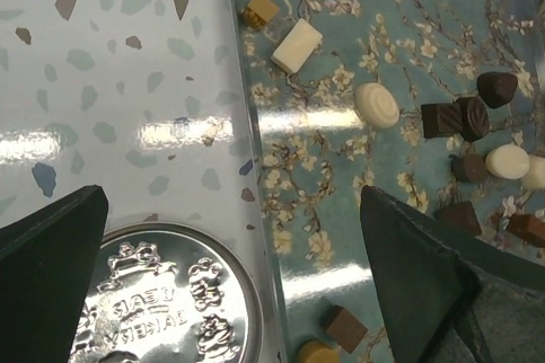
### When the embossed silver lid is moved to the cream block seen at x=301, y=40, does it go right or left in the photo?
right

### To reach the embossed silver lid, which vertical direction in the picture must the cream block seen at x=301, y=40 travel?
down

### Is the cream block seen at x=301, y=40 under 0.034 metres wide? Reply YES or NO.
YES

